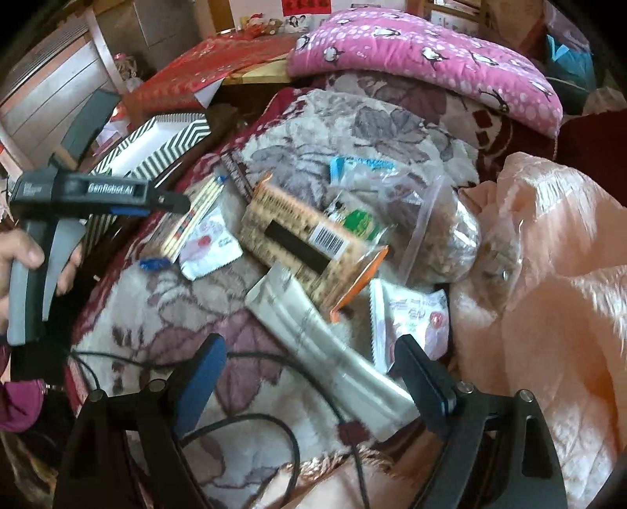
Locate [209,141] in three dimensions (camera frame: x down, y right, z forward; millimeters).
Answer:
(-216, -168, 336)

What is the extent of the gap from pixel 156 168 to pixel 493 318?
0.443 m

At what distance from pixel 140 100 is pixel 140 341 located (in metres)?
1.270

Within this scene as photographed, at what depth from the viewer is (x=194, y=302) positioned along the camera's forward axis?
19.5 cm

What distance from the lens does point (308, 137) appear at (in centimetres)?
29.8

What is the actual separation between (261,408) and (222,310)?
0.086m

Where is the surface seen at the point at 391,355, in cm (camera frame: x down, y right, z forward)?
(5.8, 5.5, 15.0)

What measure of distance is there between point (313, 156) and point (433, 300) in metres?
0.216

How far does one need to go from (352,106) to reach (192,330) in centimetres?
37.6

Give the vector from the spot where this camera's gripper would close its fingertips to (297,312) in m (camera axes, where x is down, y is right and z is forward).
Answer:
(-0.008, -0.009, 0.033)

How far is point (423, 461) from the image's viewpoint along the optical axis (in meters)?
0.127

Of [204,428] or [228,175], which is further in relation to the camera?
[228,175]

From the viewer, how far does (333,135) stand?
299 millimetres

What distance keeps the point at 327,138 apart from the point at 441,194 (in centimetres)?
20.0

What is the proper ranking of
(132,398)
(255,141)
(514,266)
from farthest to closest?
(255,141) → (514,266) → (132,398)

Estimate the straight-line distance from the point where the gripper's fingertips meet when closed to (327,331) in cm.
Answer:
2.5

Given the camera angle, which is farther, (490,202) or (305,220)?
(490,202)

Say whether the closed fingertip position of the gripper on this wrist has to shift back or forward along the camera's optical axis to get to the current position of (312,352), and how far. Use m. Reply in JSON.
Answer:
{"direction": "forward", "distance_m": 0.026}

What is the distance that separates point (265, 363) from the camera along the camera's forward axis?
0.569ft

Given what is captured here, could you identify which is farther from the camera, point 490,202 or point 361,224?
point 490,202

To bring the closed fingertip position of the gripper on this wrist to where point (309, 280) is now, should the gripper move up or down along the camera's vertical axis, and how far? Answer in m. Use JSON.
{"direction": "up", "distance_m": 0.029}

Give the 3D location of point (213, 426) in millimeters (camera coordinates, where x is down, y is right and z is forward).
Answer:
(126, -78, 152)

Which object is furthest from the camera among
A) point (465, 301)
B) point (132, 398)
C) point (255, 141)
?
point (255, 141)

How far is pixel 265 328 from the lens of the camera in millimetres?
183

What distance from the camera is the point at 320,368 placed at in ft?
0.508

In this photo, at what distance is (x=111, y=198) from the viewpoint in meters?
0.116

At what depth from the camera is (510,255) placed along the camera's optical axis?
0.454 ft
